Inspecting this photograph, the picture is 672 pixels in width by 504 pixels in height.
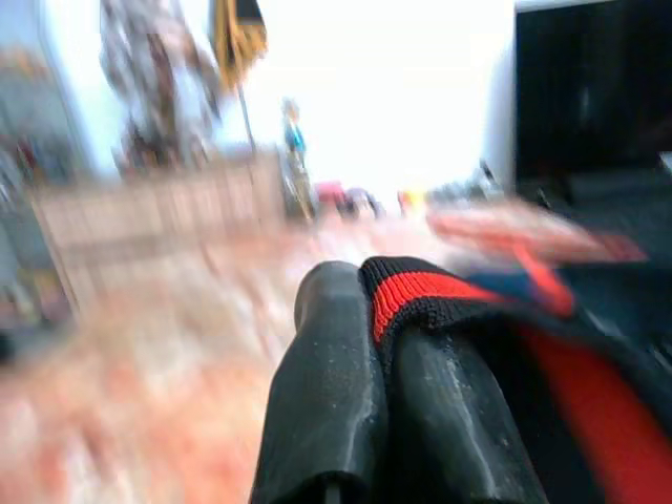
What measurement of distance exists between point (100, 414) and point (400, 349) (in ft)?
1.444

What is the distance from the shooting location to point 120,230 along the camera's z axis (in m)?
1.008

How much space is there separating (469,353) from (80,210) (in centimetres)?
112.4

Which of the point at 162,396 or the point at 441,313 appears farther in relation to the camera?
the point at 162,396

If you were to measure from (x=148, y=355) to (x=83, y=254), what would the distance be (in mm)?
663

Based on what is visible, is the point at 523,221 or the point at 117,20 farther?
the point at 117,20

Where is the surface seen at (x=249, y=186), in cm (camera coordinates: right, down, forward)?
(-21.4, -15.4, 100.7)

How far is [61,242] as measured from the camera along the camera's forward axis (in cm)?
101.5

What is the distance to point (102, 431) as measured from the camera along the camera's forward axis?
0.379 meters

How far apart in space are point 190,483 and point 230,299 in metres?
0.354

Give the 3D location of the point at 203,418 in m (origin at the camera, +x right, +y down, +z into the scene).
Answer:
(-0.121, 0.148, 0.376)

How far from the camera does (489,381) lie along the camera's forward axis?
60 mm

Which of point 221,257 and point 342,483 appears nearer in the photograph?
point 342,483

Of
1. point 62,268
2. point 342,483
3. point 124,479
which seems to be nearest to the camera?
point 342,483

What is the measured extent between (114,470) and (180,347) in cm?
19.4

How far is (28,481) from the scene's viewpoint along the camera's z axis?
334 millimetres

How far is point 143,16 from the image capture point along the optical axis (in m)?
1.172

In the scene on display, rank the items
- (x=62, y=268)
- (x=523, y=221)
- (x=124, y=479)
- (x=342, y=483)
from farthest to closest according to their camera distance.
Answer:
(x=62, y=268)
(x=523, y=221)
(x=124, y=479)
(x=342, y=483)

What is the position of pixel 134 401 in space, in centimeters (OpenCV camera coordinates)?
(-20.2, 14.8, 41.7)

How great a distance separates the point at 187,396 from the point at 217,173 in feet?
2.204

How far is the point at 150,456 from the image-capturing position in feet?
1.114

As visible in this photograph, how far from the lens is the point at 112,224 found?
39.49 inches

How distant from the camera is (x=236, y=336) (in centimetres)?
52.1
